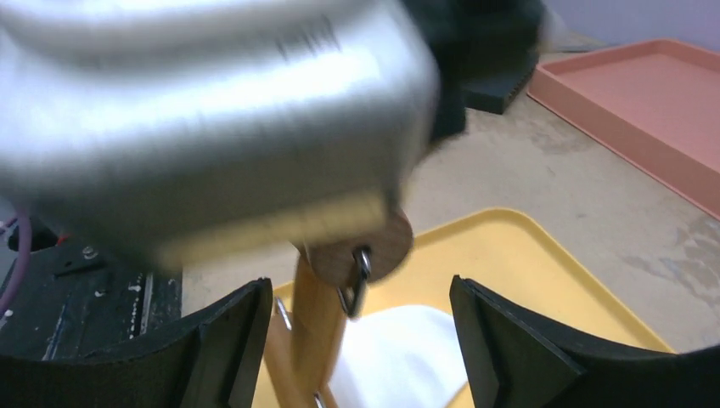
[request] The surface at (374, 240): less than 200 millimetres from camera?
[reply] yes
[request] What's the spatial distance between the surface at (374, 348) and the surface at (266, 269)? Reply in plain English.
[reply] Straight-line distance, the surface at (374, 348) to the surface at (266, 269): 129 millimetres.
[request] The surface at (603, 118) and the surface at (266, 269): which one is nearer to the camera? Use a full sentence.
[reply] In the depth comparison of the surface at (603, 118) and the surface at (266, 269), the closer one is the surface at (266, 269).
[request] What's the range from the camera to the surface at (565, 145)? Answer in a sentence.
[reply] The camera's distance to the surface at (565, 145) comes out to 426 millimetres.
[request] How much more distant than the surface at (374, 348) is the surface at (564, 157)? Use a full sentence.
[reply] The surface at (564, 157) is farther from the camera than the surface at (374, 348) by 143 millimetres.
